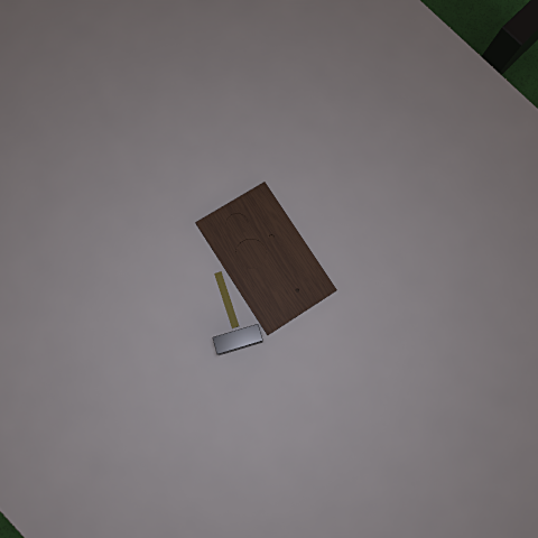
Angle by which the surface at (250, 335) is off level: 0°
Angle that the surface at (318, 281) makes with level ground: 0°
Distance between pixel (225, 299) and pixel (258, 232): 0.122 m
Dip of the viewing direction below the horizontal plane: 79°
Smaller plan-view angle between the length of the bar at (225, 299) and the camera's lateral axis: 71°
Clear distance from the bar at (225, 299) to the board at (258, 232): 0.006 m
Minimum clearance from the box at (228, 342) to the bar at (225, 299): 0.008 m
